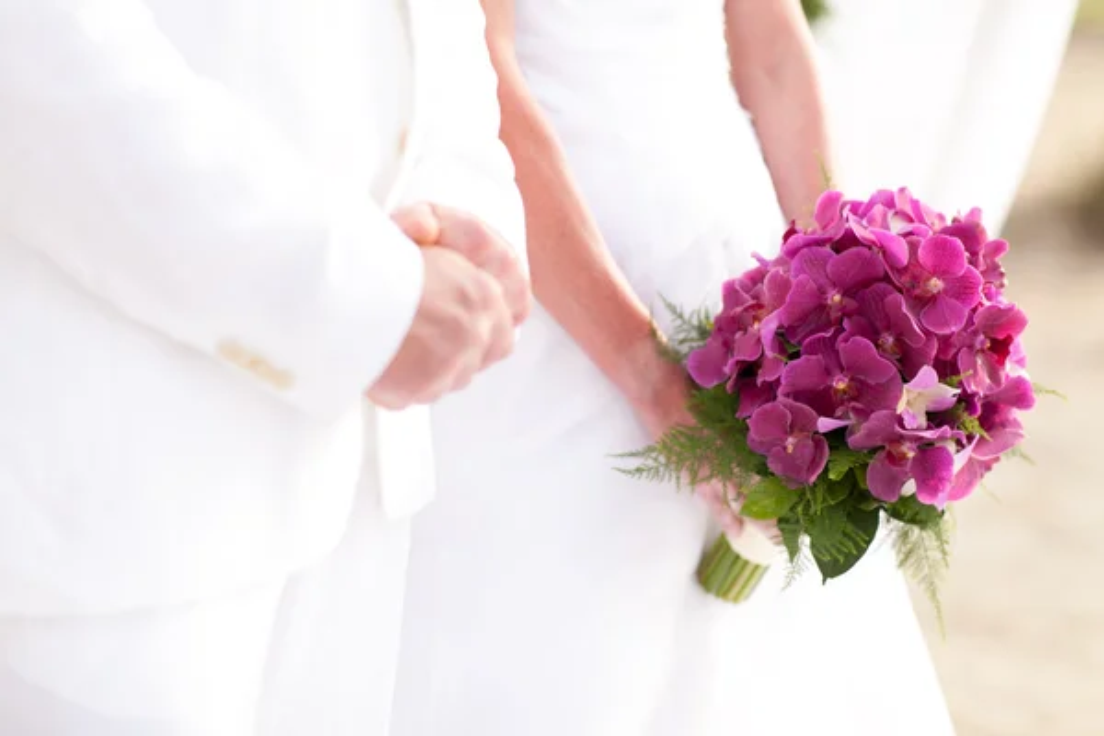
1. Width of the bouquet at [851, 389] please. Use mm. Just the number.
216
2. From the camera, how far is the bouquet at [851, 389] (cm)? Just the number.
138.7
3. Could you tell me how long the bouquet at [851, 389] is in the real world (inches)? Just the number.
12.6
